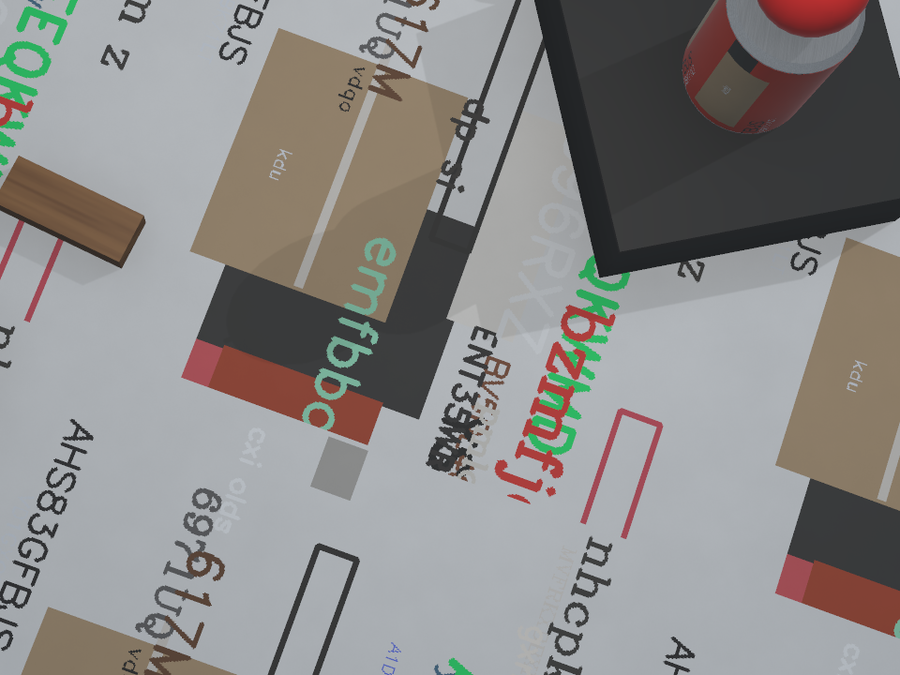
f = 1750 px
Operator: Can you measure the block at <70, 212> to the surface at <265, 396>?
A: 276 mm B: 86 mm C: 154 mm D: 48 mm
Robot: C
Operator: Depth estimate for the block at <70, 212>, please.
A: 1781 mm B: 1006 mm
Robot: B
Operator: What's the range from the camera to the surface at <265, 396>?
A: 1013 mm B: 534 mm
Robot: A
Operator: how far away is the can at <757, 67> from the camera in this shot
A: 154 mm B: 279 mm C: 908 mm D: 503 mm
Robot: C
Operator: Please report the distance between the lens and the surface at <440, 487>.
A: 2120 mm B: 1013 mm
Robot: B
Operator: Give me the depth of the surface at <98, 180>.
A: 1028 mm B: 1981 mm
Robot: A
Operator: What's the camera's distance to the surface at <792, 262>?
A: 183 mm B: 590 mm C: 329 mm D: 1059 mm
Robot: D
